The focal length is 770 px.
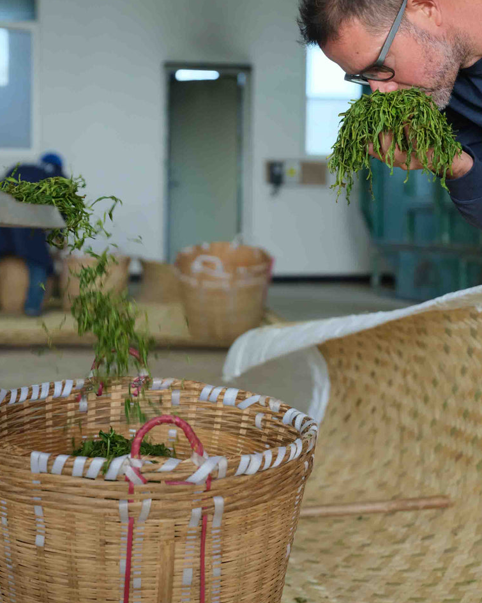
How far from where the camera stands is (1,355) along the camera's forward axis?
3742 millimetres

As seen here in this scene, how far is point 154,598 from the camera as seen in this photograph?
2.92 ft

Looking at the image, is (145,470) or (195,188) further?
(195,188)

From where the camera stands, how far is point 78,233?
3.87 feet

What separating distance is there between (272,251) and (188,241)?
0.82m

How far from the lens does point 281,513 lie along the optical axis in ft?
3.12

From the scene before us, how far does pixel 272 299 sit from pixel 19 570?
4.99 meters

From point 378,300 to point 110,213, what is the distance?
4723 millimetres

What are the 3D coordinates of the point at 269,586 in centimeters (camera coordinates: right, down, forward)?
(4, 36, 99)

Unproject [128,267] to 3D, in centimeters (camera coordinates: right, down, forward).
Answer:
(-76, -23, 526)

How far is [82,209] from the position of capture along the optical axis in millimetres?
1144

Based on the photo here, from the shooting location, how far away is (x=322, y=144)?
6.99 metres

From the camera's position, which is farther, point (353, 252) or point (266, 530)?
point (353, 252)

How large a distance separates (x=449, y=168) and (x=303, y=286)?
562cm

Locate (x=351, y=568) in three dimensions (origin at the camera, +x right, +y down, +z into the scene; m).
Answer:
(0.22, 0.53, 1.54)

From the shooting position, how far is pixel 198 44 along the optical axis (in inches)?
265

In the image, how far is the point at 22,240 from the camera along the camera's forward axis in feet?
15.3

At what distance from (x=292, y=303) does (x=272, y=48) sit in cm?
258

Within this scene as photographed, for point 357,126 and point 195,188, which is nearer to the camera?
point 357,126

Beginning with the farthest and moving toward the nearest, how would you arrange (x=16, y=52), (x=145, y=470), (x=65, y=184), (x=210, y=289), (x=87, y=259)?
(x=16, y=52) > (x=87, y=259) > (x=210, y=289) > (x=65, y=184) > (x=145, y=470)

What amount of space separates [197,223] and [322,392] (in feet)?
17.0

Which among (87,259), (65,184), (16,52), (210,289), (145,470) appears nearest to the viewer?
(145,470)

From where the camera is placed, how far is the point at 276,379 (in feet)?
10.7
